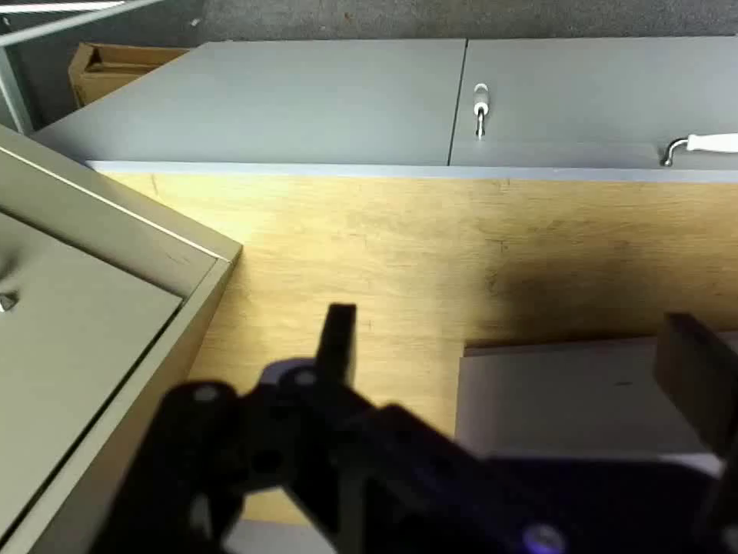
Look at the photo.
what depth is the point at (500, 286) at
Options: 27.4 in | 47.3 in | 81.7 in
27.4 in

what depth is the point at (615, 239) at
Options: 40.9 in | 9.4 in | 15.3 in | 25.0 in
25.0 in

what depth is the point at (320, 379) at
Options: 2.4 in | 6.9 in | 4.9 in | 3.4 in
4.9 in

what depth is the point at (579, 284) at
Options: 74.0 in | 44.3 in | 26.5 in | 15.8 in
26.5 in

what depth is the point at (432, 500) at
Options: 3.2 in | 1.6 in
3.2 in

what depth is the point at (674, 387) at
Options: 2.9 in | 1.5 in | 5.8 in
5.8 in

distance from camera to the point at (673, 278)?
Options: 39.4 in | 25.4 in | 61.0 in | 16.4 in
25.4 in

